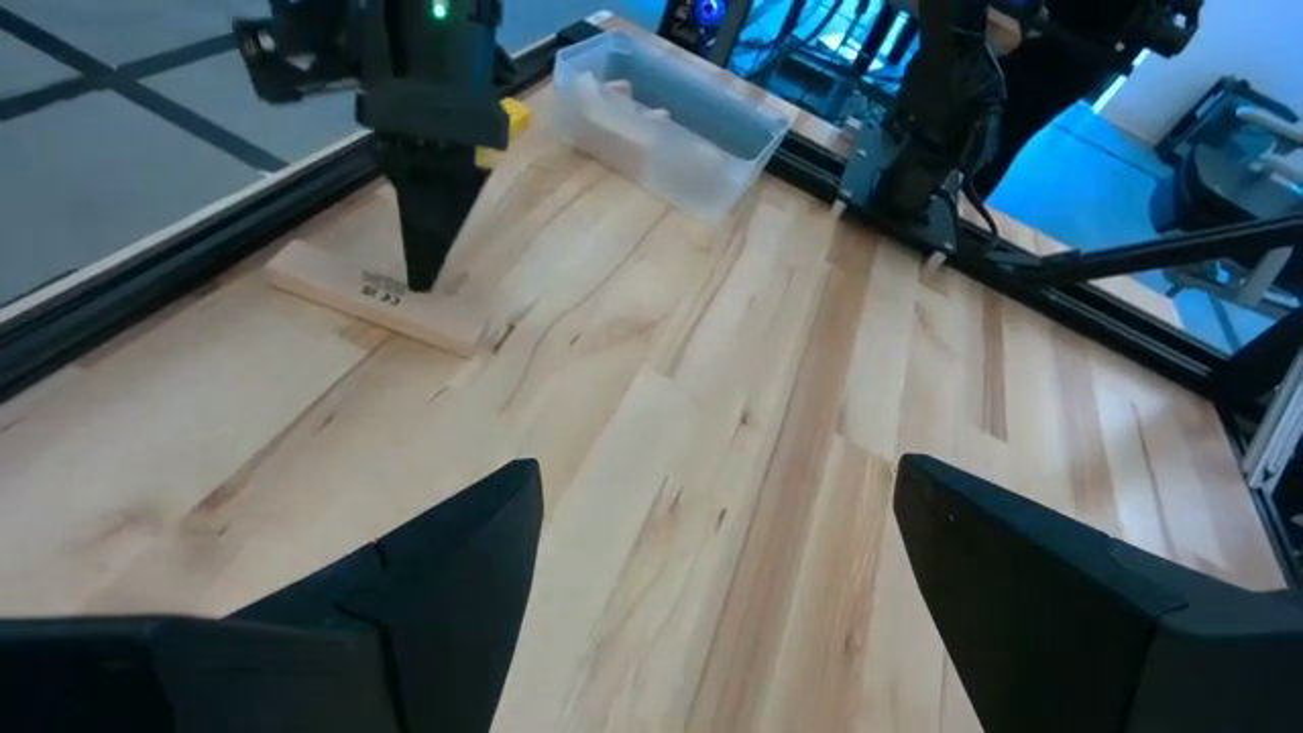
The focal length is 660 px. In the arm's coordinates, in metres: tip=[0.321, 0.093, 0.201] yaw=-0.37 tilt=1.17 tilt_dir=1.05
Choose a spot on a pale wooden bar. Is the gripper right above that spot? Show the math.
Pale wooden bar: pixel (381, 306)
Where the gripper would land: below the image
Gap right in the image ≈ -0.112 m
Gap up in the image ≈ 0.231 m
Image right, in the arm's axes = (cos(yaw), sin(yaw)) = (cos(-0.37), sin(-0.37)) = (0.932, -0.362)
Image up, in the arm's axes = (-sin(yaw), cos(yaw)) = (0.362, 0.932)
Move = gap right · image right + gap up · image up = -0.112 · (0.932, -0.362) + 0.231 · (0.362, 0.932) = (-0.021, 0.256) m
New position = tip + move = (0.321, 0.093) + (-0.021, 0.256) = (0.300, 0.349) m
Distance to move = √((-0.021)² + 0.256²) = 0.257 m
Lined up (within 0.02 m)? 0.257 ≥ 0.02, so no
